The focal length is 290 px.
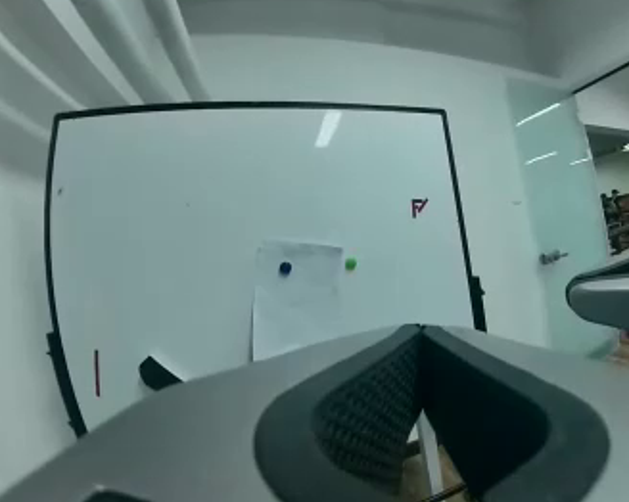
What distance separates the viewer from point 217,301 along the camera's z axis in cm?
76.9

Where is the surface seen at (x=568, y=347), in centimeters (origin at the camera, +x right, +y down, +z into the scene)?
(178.3, 85.0, 161.6)

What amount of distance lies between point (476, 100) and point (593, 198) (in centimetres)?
141.1

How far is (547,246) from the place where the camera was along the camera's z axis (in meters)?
1.604

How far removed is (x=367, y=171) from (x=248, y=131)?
13.62 inches

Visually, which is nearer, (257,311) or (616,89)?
(257,311)

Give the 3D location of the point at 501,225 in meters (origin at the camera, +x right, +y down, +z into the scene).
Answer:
(1.165, -0.127, 1.572)

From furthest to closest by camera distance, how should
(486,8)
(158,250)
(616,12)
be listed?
(486,8) → (616,12) → (158,250)

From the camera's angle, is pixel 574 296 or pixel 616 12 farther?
pixel 616 12

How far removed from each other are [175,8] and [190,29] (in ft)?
3.437

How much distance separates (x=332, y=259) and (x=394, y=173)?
307 mm

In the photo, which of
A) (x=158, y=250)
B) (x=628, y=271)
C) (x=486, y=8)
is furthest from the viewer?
(x=486, y=8)

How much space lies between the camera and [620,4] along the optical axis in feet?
2.683

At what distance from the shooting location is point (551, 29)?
152.1 cm

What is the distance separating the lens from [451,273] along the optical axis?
83.3 centimetres

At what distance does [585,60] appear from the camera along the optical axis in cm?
133.2

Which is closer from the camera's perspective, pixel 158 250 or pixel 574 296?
pixel 574 296

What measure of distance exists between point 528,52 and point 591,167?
128.4cm

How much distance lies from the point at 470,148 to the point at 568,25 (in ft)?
5.634

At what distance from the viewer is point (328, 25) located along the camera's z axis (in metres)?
1.611

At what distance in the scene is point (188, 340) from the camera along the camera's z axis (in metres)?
0.765

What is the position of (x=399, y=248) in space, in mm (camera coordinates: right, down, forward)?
(240, -3, 814)

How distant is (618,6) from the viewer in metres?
0.840
